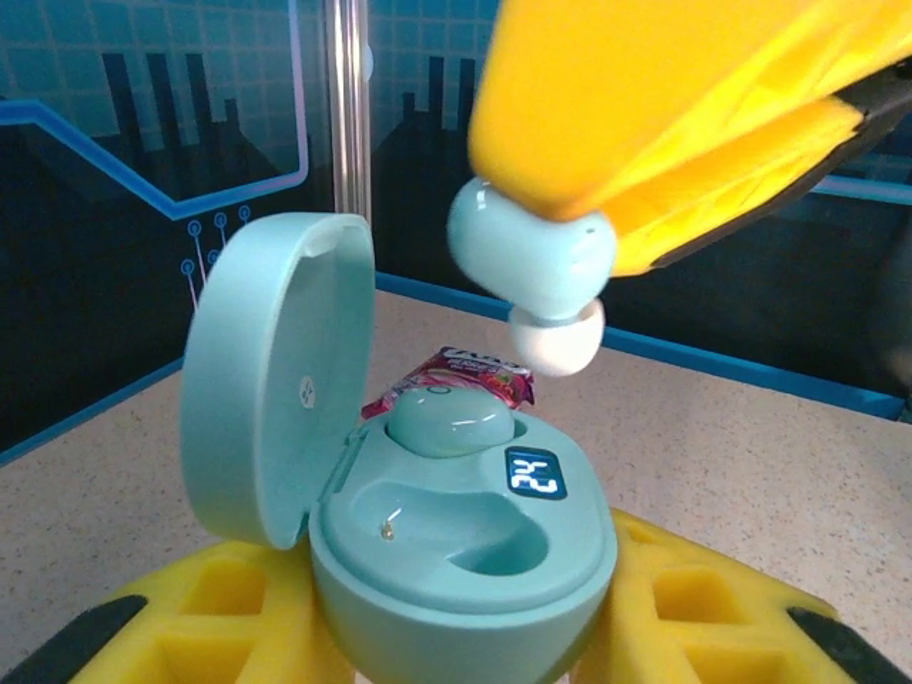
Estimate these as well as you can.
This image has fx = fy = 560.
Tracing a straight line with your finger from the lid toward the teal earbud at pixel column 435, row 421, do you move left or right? right
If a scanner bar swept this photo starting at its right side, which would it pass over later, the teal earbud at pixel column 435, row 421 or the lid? the lid
